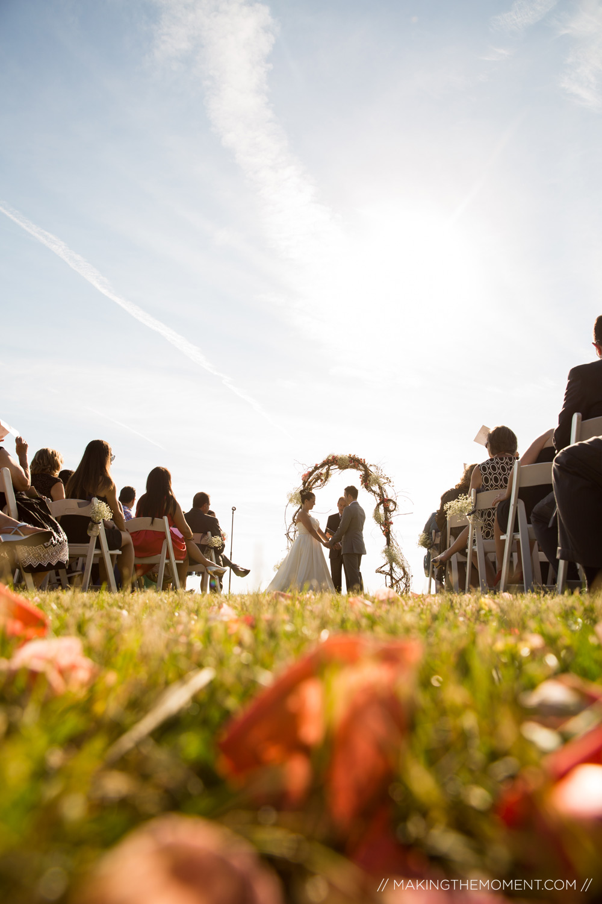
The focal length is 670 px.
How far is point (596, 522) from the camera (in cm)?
330.5
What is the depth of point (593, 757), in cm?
141.9
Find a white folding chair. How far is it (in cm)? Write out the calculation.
Pixel: (524, 527)
Opposite edges: (502, 591), (530, 464)
Apparent size = √((530 − 502)² + (591 − 464)²) = 130 px
Real size ≈ 87.5 cm
Distance = focal length × real size ÷ apparent size = 670 × 87.5 ÷ 130 = 451.0 cm
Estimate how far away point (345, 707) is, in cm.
140.9
